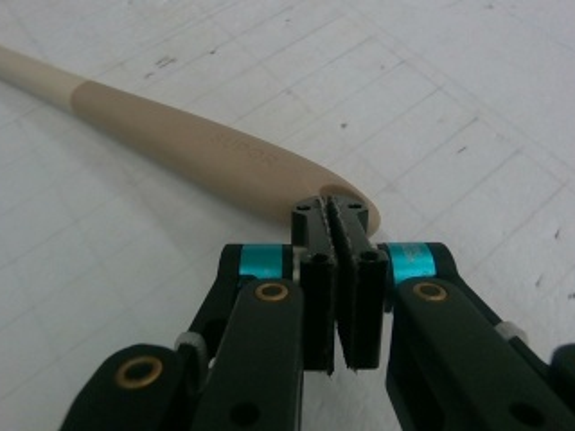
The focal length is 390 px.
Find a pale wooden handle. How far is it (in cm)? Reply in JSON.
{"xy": [245, 167], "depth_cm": 11.7}
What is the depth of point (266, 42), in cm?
17.3
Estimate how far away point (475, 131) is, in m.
0.148
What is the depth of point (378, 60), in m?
0.166
